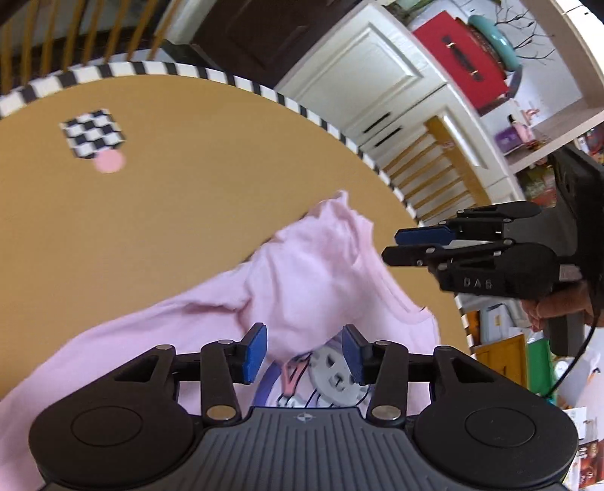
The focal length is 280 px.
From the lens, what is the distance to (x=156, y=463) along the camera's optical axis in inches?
1.51

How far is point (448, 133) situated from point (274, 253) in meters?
0.935

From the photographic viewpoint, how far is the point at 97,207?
0.638ft

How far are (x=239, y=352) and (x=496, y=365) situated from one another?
1124 mm

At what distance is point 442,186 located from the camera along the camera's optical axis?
1022 mm

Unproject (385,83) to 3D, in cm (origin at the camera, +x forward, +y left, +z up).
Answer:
(94.9, -30.3, 69.7)

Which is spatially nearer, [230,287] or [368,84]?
[230,287]

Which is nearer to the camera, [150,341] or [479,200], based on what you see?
[150,341]

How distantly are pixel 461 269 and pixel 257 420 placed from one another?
0.512ft

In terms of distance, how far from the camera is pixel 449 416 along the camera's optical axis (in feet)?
0.178

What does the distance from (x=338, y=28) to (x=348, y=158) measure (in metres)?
0.842

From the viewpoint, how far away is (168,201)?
0.246 metres

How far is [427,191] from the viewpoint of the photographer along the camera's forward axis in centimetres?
106.7

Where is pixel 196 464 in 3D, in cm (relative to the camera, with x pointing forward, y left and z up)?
(4.1, 2.2, -4.0)

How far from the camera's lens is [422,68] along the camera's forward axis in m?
0.852

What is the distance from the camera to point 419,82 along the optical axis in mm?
889

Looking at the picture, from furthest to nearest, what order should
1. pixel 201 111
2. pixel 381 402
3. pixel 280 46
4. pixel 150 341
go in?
pixel 280 46 → pixel 201 111 → pixel 150 341 → pixel 381 402

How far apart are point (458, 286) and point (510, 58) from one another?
1.199 m

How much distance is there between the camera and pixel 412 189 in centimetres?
108.7

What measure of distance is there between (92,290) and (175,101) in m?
0.258

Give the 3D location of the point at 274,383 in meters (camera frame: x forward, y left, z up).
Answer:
(0.242, 0.032, -0.114)

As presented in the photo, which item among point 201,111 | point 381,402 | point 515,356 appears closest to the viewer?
point 381,402

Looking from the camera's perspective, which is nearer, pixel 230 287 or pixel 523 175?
pixel 230 287
